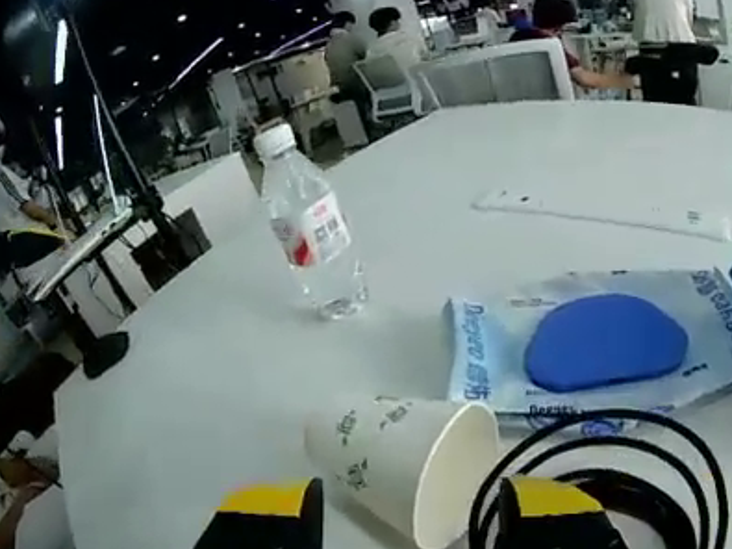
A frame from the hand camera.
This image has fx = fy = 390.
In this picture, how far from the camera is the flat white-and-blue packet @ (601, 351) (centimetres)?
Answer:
About 21.8 cm
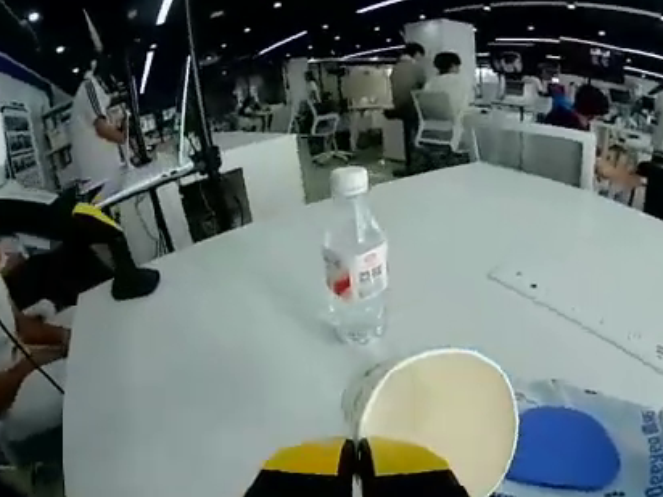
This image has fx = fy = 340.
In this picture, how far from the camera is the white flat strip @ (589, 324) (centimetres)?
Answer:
About 32.7 cm
